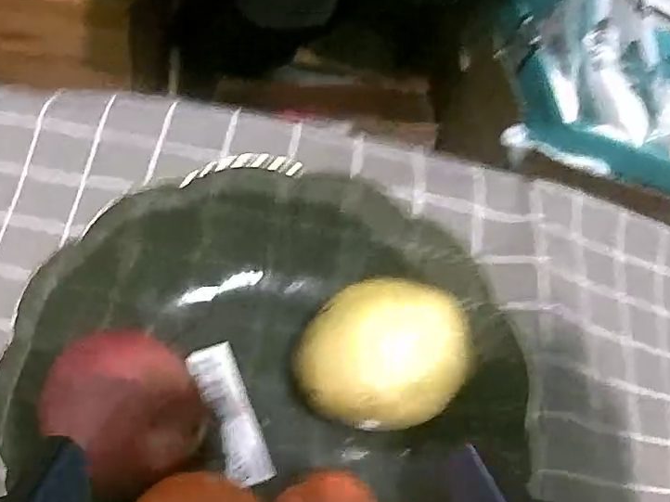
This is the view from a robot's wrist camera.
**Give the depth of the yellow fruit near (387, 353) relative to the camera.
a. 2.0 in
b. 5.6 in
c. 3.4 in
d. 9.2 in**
d. 9.2 in

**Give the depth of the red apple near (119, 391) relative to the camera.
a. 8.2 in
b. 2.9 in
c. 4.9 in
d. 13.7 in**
a. 8.2 in

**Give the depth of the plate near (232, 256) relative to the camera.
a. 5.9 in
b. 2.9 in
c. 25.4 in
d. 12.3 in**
d. 12.3 in

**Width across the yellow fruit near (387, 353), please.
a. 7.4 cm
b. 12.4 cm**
a. 7.4 cm

